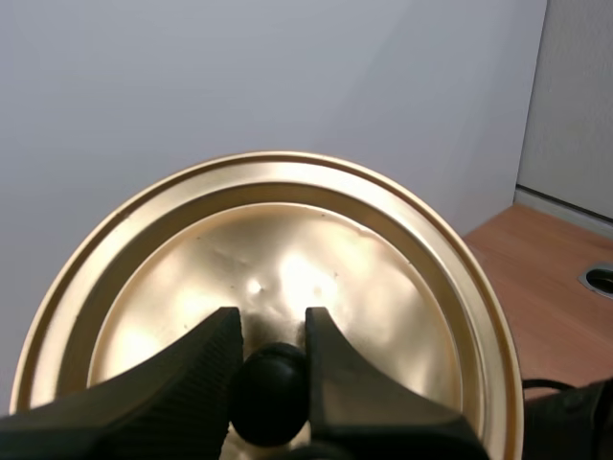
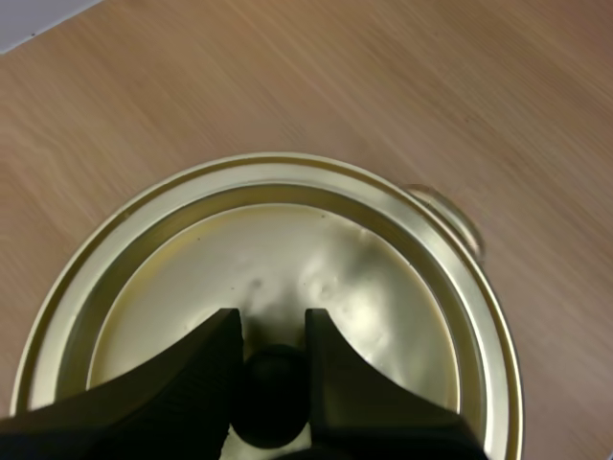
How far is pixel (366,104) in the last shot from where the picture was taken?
268 mm.
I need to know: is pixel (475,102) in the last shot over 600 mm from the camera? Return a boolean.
False
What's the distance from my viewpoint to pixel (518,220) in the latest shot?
Approximately 251 mm.
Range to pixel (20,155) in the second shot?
It's 238 mm away.
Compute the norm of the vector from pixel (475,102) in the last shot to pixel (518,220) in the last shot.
That's roughly 94 mm.
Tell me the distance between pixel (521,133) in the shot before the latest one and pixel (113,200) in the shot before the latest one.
About 675 mm, straight-line.
